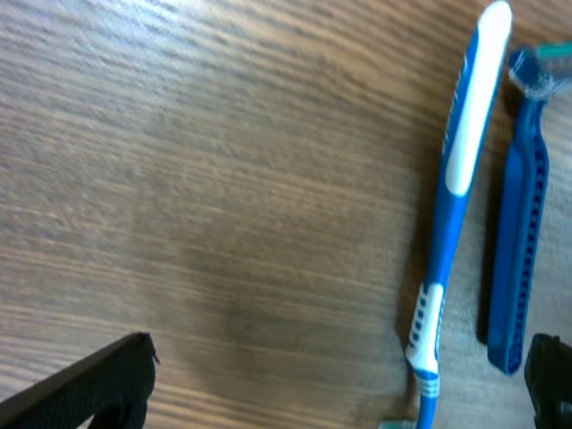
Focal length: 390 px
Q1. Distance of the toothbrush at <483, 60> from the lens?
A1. 9.5 cm

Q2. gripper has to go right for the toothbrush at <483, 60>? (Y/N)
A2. Y

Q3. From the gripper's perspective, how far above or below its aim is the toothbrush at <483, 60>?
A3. 6.5 cm up

